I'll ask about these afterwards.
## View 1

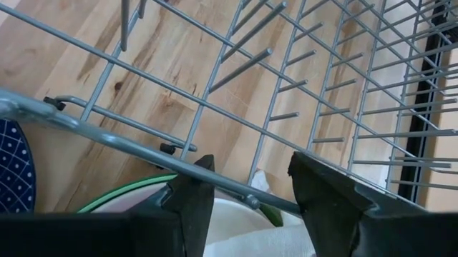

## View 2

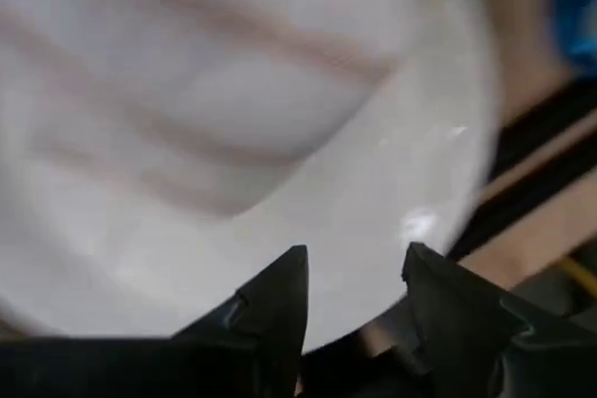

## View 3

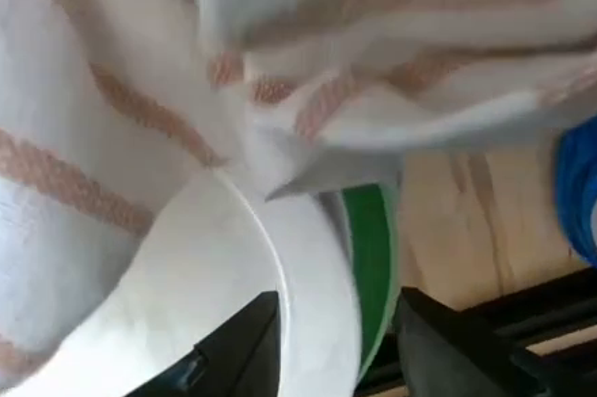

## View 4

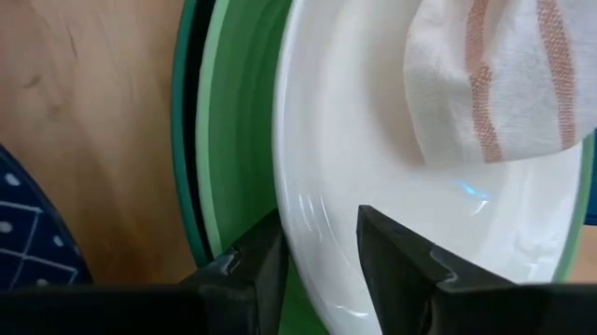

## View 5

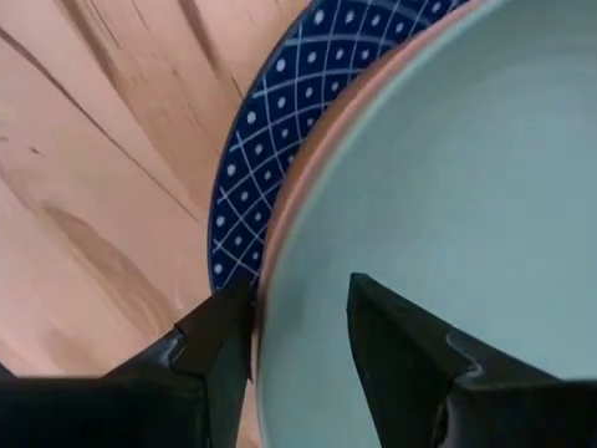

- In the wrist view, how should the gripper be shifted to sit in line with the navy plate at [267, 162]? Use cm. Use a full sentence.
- Depth aside, aligning with the navy plate at [267, 162] needs a move of 1.0 centimeters left and 3.0 centimeters up.
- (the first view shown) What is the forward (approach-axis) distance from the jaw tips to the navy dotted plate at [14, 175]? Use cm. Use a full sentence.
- The fingertips would come level with the navy dotted plate at [14, 175] after a forward move of 4.2 centimeters.
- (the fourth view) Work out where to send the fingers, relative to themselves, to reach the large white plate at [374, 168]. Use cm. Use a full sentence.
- In the tool frame, the large white plate at [374, 168] is offset from the fingertips by 2.1 centimeters right, 1.2 centimeters up and 2.2 centimeters forward.
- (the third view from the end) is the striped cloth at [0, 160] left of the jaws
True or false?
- True.
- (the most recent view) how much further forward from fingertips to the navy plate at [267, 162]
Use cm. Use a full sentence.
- Along where the gripper points, the separation between its tips and the navy plate at [267, 162] is 2.7 centimeters.
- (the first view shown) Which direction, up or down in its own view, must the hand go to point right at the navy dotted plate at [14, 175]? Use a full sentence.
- The gripper, to aim squarely at the navy dotted plate at [14, 175], must move in the image down.
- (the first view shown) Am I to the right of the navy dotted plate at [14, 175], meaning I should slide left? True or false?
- True.
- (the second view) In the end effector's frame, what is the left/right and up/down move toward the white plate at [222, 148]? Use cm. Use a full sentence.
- For the TCP to aim directly at the white plate at [222, 148], the required in-plane correction is 6.9 centimeters left and 1.1 centimeters up.
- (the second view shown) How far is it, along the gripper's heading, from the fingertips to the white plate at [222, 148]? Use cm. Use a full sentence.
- In the gripper's forward direction, the gap from the tips to the white plate at [222, 148] measures 11.7 centimeters.
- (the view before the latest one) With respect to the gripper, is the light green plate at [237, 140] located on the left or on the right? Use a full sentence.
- The light green plate at [237, 140] is positioned to the gripper's left.
